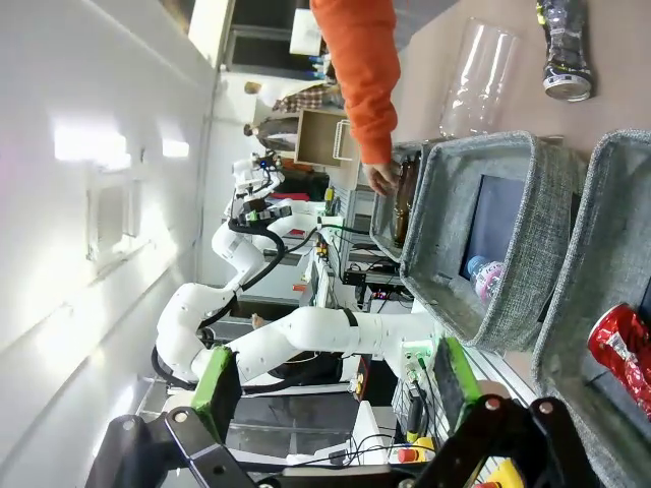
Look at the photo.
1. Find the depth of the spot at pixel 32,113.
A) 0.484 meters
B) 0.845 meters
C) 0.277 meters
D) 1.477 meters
D
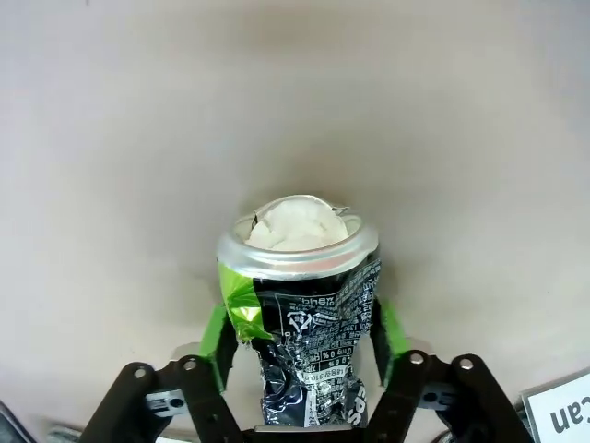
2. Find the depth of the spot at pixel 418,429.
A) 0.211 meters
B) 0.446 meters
A
